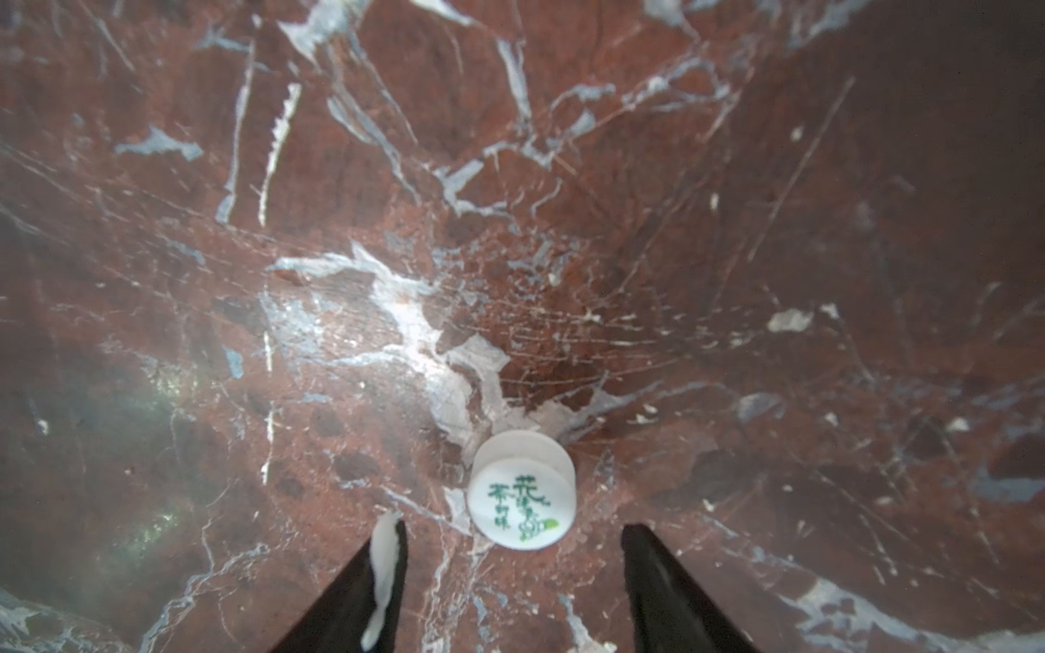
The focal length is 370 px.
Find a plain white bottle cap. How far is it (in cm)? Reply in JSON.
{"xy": [524, 474], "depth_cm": 9.4}
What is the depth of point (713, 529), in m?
0.11
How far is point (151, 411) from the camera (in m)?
0.11
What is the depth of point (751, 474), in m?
0.10
